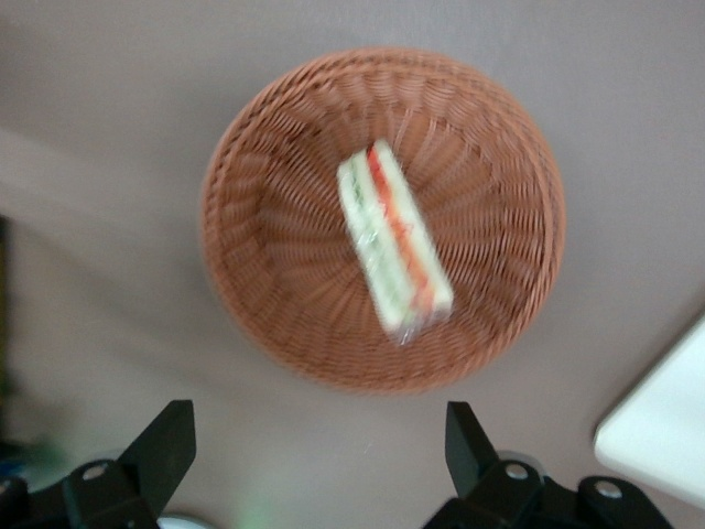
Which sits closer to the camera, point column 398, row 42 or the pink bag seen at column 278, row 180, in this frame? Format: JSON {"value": null}
What depth would a depth sensor at the camera report for the basket seen at column 274, row 319, in mm? Format: JSON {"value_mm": 404}
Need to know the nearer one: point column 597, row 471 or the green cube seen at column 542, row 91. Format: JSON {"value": null}
what depth is point column 513, row 418 at
Answer in mm. Format: JSON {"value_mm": 472}
